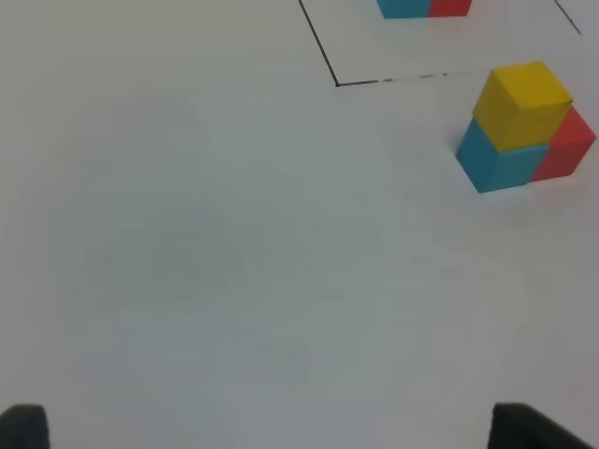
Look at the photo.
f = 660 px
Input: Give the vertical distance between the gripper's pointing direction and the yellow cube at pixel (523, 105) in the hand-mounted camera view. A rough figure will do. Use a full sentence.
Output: In the tool frame, the yellow cube at pixel (523, 105)'s up/down displacement from the approach line is 6 mm up.
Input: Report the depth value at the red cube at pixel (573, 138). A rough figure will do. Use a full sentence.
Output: The red cube at pixel (573, 138) has a depth from the camera of 452 mm.
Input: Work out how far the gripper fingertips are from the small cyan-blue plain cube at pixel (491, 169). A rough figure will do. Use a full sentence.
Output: The gap between the jaw tips and the small cyan-blue plain cube at pixel (491, 169) is about 376 mm.
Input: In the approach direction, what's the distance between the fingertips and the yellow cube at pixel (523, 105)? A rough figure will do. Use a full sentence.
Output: Along where the gripper points, the separation between its tips and the yellow cube at pixel (523, 105) is 311 mm.
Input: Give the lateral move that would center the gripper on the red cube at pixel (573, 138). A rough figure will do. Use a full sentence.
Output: Measured left/right from the fingertips, the red cube at pixel (573, 138) sits 213 mm right.
